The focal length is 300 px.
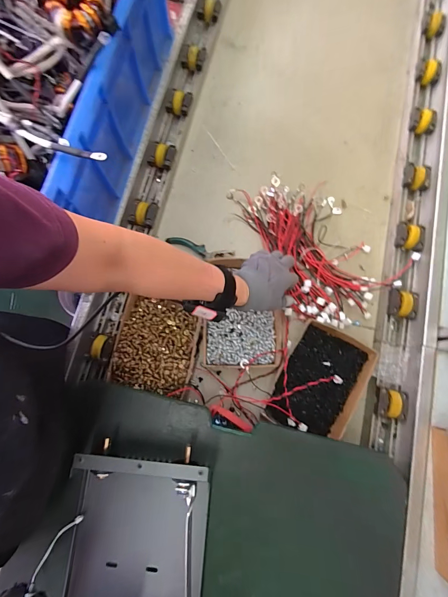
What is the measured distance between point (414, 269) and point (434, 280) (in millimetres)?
50

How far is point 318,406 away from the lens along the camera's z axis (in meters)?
0.575

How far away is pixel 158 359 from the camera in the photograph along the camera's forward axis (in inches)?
22.72

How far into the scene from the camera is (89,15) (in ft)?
1.419

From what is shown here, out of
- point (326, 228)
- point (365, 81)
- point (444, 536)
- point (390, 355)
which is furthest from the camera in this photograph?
point (365, 81)

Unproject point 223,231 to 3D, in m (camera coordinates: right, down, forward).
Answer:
(-0.001, -0.154, 0.688)

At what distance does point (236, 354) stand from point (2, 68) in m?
0.588

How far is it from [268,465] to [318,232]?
474 millimetres

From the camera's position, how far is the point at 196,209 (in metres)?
0.696

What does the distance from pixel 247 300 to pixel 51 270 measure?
28.3cm

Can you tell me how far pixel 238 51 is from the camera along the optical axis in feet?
2.706

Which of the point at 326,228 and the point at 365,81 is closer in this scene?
the point at 326,228

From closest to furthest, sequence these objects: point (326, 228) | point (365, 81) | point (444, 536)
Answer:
point (444, 536) → point (326, 228) → point (365, 81)

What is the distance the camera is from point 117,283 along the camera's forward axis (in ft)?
1.102

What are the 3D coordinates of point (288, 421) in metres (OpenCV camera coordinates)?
(0.120, 0.232, 0.559)

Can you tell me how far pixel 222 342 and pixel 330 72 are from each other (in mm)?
797

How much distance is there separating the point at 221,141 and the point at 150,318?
1.553 ft

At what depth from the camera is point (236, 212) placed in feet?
2.269

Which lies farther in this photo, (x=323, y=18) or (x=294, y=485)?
(x=323, y=18)

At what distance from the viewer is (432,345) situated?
0.550 metres

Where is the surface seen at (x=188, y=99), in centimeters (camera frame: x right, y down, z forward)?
(-8.3, -46.9, 70.2)

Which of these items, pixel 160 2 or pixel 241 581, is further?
pixel 160 2

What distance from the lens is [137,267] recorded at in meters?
0.334
